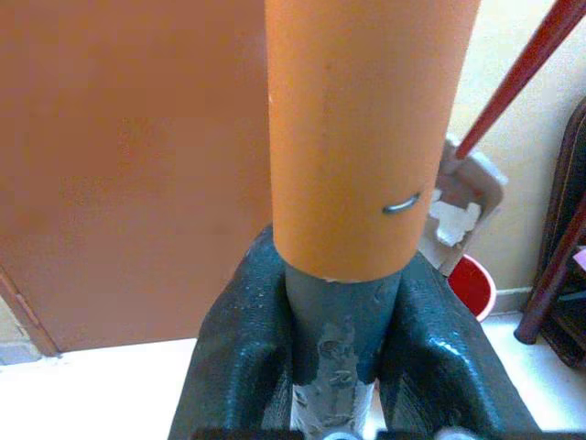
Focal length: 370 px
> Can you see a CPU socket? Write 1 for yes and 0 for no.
0
> quick check: the spot at pixel (x=484, y=277) or the spot at pixel (x=443, y=308) closer to cam? Reply in plain English.
The spot at pixel (x=443, y=308) is closer.
> Estimate depth: the spot at pixel (x=91, y=271). Answer in centimeters. Reply in plain English.
Looks like 87.3 cm.
> I want to know how far the orange grip at (x=362, y=127) is from the camera. Answer in centimeters. Reply in plain English.
Close to 5.3 cm.
